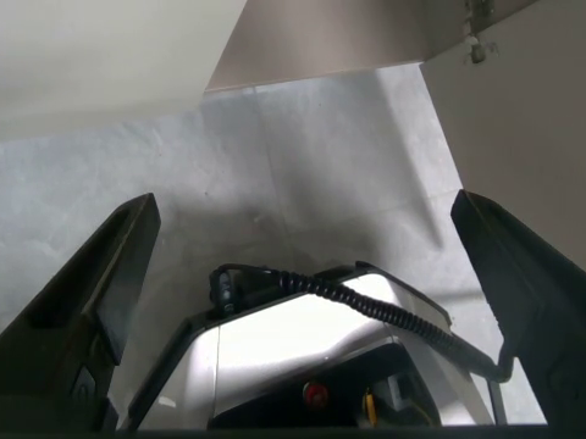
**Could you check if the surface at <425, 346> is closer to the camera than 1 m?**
Yes.

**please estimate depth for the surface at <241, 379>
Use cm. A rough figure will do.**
44 cm.

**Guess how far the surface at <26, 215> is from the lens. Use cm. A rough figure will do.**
54 cm.

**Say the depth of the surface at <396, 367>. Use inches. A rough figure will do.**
20 in.

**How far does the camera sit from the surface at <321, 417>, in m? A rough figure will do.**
0.46 m.

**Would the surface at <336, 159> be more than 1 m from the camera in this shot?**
No.

